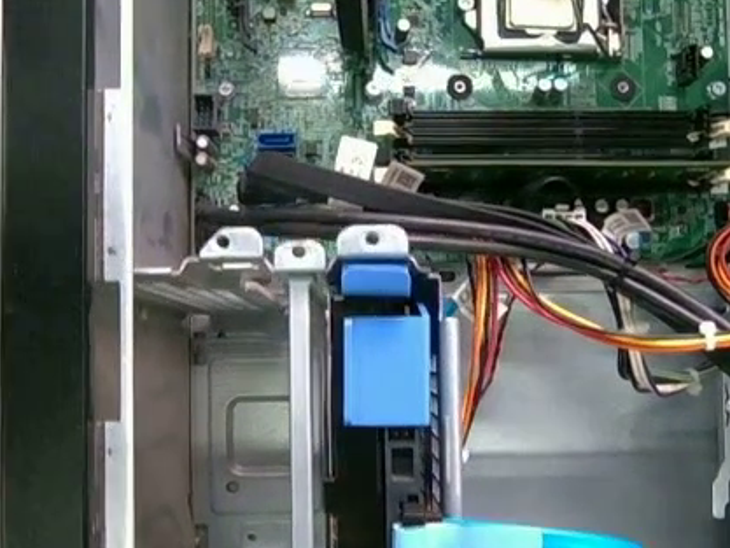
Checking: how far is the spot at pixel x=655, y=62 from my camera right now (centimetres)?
about 32 cm
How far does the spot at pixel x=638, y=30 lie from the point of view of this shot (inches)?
about 13 in
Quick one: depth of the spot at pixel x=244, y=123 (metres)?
about 0.32 m
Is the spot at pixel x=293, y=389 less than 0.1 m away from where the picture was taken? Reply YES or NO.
NO
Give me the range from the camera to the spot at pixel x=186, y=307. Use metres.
about 0.29 m
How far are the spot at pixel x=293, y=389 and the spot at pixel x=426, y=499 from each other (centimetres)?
about 4 cm
